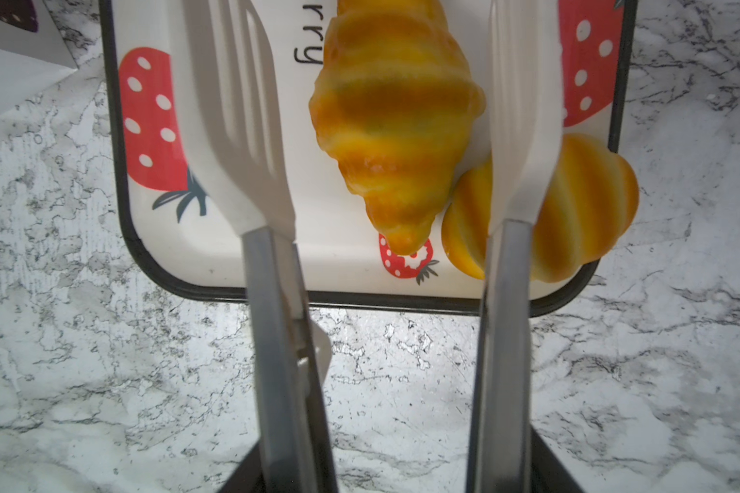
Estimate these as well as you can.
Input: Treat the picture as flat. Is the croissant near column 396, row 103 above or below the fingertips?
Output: above
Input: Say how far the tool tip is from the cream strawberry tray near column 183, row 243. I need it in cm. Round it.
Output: 17cm
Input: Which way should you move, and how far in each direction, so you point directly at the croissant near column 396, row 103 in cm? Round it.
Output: 0cm left, 7cm up
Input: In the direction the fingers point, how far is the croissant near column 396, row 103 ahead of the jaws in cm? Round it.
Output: 8cm
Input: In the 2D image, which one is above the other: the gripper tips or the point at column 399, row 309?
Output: the point at column 399, row 309
